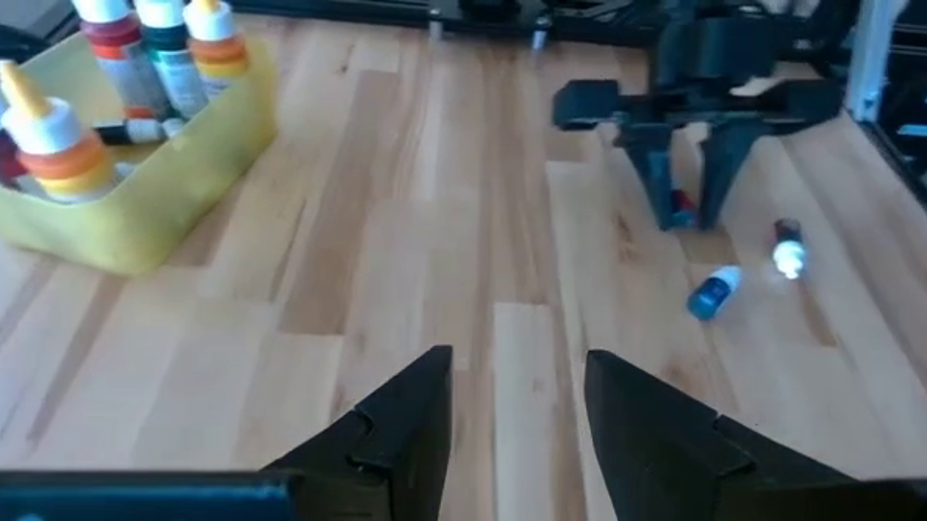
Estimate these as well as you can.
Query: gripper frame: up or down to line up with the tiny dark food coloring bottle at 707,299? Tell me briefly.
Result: It's down in the gripper's frame.
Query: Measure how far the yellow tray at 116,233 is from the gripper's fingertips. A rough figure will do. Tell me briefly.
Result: I estimate 0.28 meters.
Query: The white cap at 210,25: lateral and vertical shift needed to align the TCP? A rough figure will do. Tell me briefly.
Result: You'd go 0.18 meters to the left and 0.10 meters up.
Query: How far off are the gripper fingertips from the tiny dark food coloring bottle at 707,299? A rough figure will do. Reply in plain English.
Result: Around 0.25 meters to the tiny dark food coloring bottle at 707,299.
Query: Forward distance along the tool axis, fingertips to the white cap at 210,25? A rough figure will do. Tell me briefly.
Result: 0.26 meters in the pointing direction.
